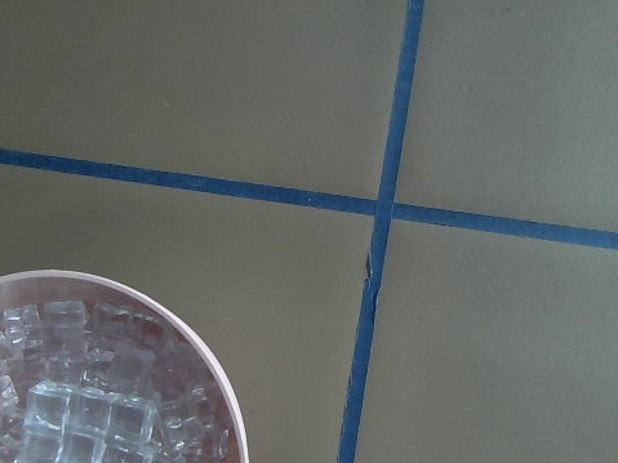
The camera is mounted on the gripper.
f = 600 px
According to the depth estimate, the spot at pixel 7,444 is 0.333 m from the camera.
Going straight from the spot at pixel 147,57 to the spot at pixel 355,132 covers 0.148 m.
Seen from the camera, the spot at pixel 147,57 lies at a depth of 0.400 m.
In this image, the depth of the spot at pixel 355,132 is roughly 0.384 m.
